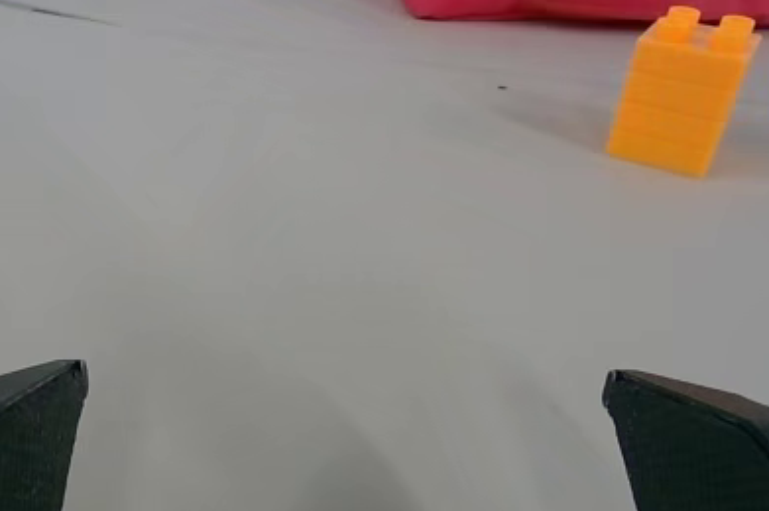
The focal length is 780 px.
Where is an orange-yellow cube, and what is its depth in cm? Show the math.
Location: (685, 71)
Edge pixels: (657, 165), (704, 25)
Size in the image = √((704 − 657)² + (165 − 25)²) = 148 px
Real size ≈ 4.6 cm
Depth = focal length × real size ÷ size in the image = 780 × 4.6 ÷ 148 = 24.2 cm
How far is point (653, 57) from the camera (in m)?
0.246
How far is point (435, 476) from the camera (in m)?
0.145
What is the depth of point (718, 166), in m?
0.265
